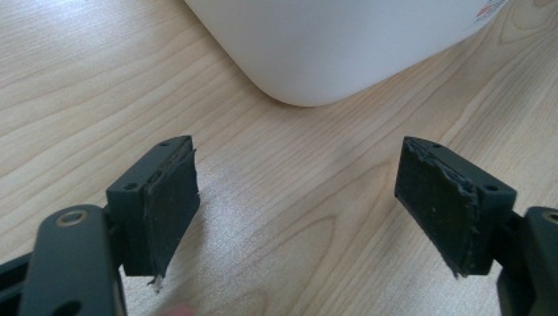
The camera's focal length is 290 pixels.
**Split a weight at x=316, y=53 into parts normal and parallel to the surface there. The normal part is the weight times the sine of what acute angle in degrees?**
4 deg.

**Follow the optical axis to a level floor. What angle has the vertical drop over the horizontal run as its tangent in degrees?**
61 deg.

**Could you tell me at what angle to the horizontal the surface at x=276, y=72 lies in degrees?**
86 deg.

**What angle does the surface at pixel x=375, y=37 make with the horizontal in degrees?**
86 deg.

